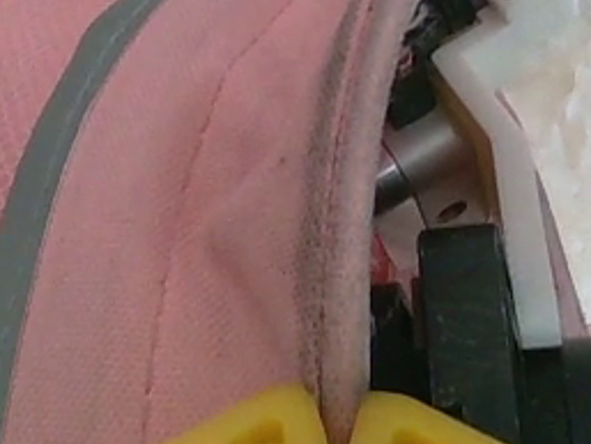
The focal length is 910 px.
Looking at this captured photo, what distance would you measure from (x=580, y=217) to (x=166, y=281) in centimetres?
27.9

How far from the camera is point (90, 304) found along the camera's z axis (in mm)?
132

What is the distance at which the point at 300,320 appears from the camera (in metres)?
0.101

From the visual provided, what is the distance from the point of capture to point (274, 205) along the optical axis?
0.116 meters

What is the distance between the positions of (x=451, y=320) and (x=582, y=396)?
0.027m

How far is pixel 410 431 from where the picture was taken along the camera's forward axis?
0.278 feet

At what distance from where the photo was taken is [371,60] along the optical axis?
112mm

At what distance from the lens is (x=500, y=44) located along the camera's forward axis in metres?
0.148

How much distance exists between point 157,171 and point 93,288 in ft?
0.067

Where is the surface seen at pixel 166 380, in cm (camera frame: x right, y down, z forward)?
(-1.7, 2.1, 12.5)

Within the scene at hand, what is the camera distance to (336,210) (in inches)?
3.97

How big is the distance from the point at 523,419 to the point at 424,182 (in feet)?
0.153

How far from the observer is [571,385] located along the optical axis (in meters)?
0.125

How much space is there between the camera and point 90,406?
0.417ft

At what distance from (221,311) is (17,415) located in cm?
3.2

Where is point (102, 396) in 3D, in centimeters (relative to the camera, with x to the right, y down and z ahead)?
(-2.6, 2.3, 12.7)

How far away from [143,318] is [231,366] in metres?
0.017

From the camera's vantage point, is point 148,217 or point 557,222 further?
point 557,222

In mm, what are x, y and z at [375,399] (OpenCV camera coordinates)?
(8, 17, 91)
